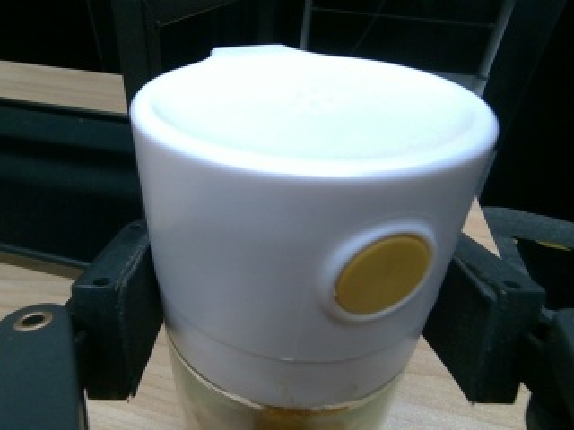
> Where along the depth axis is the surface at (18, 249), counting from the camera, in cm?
It's about 18 centimeters away.
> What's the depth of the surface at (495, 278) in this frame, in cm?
Around 7 centimeters.
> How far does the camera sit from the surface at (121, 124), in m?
Approximately 0.33 meters.
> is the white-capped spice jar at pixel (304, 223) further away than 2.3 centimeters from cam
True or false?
True
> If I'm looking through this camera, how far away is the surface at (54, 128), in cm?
Roughly 31 centimeters from the viewpoint.
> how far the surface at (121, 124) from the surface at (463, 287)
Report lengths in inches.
13 inches
